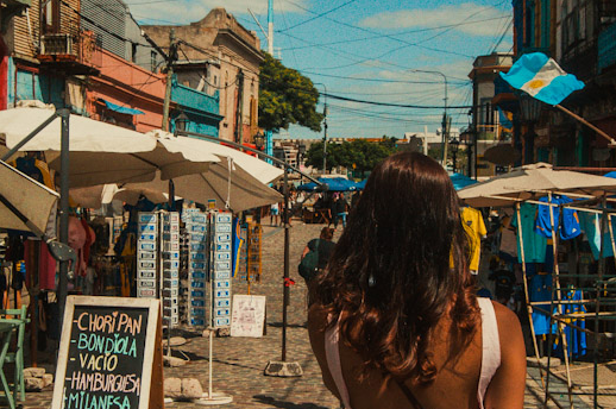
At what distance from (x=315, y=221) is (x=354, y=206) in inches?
1655

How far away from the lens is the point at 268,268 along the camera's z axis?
2361 centimetres

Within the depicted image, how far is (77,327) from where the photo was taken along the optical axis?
521 cm

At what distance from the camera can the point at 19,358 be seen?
729 cm

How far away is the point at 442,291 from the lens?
1990 mm

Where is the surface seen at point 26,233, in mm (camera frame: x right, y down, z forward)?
(-3037, 316, 8577)

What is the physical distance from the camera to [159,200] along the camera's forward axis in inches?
552

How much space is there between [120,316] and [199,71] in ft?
136

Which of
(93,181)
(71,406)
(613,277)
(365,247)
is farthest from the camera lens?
(93,181)

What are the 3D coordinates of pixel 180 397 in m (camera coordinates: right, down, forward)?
(-1.25, 1.88, 7.84)

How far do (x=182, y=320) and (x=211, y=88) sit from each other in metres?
37.4

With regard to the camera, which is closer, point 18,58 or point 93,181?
point 93,181

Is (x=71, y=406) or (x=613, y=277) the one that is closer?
(x=71, y=406)

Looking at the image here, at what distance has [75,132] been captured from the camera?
7591 millimetres

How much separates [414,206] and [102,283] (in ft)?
38.3

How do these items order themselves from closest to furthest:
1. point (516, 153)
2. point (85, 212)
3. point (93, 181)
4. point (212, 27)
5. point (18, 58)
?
point (93, 181), point (85, 212), point (18, 58), point (516, 153), point (212, 27)

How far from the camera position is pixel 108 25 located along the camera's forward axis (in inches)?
1320

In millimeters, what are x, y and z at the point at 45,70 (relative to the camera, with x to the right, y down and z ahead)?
(-7991, -4077, 24142)

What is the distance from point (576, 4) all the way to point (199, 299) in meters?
18.9

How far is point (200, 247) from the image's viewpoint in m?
9.38

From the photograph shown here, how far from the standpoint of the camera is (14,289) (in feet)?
35.9

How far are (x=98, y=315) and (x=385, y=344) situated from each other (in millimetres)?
3647

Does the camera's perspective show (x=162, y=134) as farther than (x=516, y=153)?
No
